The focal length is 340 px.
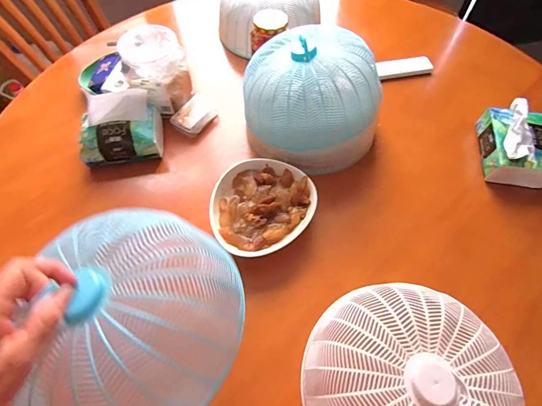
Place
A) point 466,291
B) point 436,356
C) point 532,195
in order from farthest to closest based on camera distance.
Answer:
point 532,195, point 466,291, point 436,356

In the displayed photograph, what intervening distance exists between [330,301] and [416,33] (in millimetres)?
682

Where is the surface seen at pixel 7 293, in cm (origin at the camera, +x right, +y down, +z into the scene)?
(-19.5, 6.7, 25.0)

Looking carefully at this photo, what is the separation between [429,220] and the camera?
1.811 ft

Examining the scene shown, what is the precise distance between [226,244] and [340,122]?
9.98 inches

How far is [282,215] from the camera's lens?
1.731 feet

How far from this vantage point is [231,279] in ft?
1.19

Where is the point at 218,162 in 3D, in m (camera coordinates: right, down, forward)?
(-0.100, -0.078, 0.637)

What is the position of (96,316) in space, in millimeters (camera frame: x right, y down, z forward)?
(-151, 98, 291)

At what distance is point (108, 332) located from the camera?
0.29m

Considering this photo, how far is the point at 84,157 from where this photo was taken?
0.58 metres

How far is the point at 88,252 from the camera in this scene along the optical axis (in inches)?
12.94

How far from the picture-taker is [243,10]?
707mm

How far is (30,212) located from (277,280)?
439 mm

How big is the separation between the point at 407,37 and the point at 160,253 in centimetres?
78.4

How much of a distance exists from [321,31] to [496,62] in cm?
45.3

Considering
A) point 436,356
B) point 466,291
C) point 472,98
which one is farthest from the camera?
point 472,98

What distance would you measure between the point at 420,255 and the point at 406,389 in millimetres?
226

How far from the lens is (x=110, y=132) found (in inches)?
22.71

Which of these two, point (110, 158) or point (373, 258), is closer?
point (373, 258)

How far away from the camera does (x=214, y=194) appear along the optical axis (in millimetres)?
530

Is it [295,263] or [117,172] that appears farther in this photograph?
[117,172]
